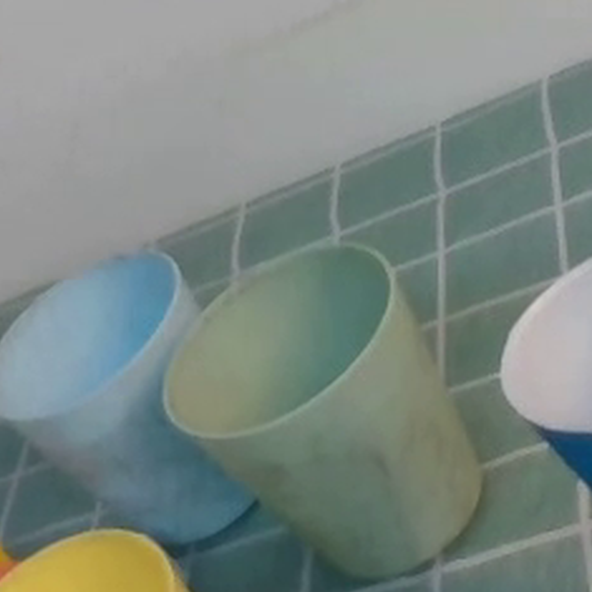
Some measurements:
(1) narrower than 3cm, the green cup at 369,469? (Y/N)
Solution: N
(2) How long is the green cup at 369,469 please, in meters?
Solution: Looks like 0.106m.
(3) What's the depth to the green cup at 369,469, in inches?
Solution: 17.5in or so.
